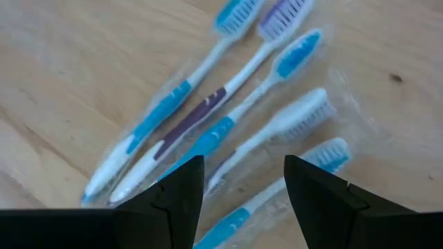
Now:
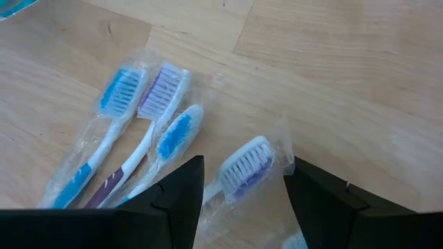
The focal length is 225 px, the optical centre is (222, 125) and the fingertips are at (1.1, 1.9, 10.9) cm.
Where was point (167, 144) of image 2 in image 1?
[287, 63]
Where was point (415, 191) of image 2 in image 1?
out of view
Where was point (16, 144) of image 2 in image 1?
[110, 60]
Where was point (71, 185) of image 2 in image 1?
[172, 98]
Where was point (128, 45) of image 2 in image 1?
out of view
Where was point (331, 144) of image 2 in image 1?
out of view
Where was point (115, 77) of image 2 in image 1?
out of view
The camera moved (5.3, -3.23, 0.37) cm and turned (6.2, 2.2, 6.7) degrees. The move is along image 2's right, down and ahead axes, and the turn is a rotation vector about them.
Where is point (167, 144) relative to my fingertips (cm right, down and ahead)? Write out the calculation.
Same point in image 1: (287, 63)
Lens distortion: small
With the camera's turn undone = (287, 63) rotated by (-6.2, -2.2, -6.7) degrees = (270, 83)
Shift in x = 270 − 167 = 103 px
Pixels from centre = 270 − 222 = 48 px
Depth = (focal length × move right − pixels from centre × move ahead) ÷ shift = (225 × 5.3 − 48 × 0.37) ÷ 103 = (1192.5 − 17.76) ÷ 103 = 1174.74 ÷ 103 = 11.4 cm
Right of the camera = (x − centre x) × depth ÷ focal length = (167 − 222) × 11.4 ÷ 225 = -2.8 cm
Down from the camera = (y − centre y) × depth ÷ focal length = (144 − 125) × 11.4 ÷ 225 = 1.0 cm
Offset = (right, down, depth) − fingertips = (-2.8, 1.0, 11.4) − (1.1, 1.9, 10.9) = (-3.9, -0.9, 0.5) cm
Between the fingers? maybe
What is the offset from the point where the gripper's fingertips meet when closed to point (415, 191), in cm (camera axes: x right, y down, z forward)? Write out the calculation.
Same point in image 1: out of view, so can't triangulate
Estimated depth ≈ 9.6 cm
Right of the camera = (x − centre x) × depth ÷ focal length = (415 − 222) × 9.6 ÷ 225 = 8.2 cm
Down from the camera = (y − centre y) × depth ÷ focal length = (191 − 125) × 9.6 ÷ 225 = 2.8 cm
Offset = (right, down, depth) − fingertips = (8.2, 2.8, 9.6) − (1.1, 1.9, 10.9) = (7.1, 0.9, -1.3) cm
Between the fingers? no
